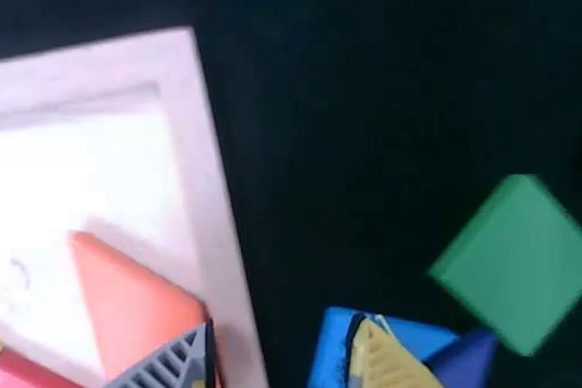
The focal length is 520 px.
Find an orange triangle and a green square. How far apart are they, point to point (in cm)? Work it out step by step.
Orange triangle: pixel (139, 312), depth ≈ 12.7 cm
Green square: pixel (520, 265), depth ≈ 13.5 cm
Difference across the image ≈ 9.6 cm
Depth difference = 13.5 - 12.7 = 0.8 cm
Straight-line distance = √(difference across the image² + depth difference²) = √(9.6² + 0.8²) = 9.6 cm
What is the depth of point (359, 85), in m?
0.13
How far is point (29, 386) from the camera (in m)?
0.12
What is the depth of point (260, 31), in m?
0.13
